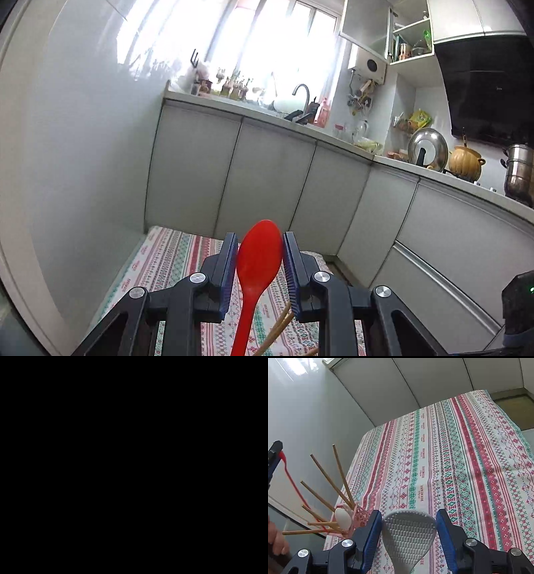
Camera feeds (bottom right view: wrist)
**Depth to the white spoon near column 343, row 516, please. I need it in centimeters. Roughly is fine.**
25 cm

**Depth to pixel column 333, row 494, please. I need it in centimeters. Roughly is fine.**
74 cm

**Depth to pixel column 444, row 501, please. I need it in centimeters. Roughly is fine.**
32 cm

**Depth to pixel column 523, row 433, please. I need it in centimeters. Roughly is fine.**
65 cm

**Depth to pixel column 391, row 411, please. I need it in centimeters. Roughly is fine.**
112 cm

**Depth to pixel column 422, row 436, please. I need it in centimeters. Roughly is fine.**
51 cm

